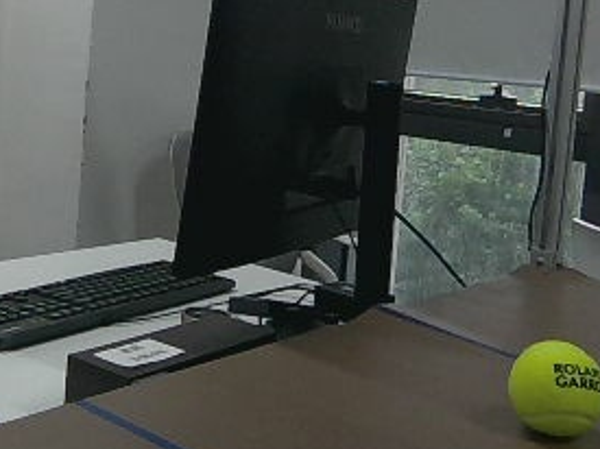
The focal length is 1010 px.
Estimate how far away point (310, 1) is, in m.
1.098
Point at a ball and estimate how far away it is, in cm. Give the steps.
Position in the image: (555, 378)
Edges: (557, 341), (557, 437)
Size in the image = 437 - 341 = 96 px
Actual size ≈ 6.7 cm
Depth = focal length * actual size / size in the image = 1010 * 6.7 / 96 = 70.5 cm
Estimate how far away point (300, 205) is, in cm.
114.7
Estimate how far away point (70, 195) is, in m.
2.408
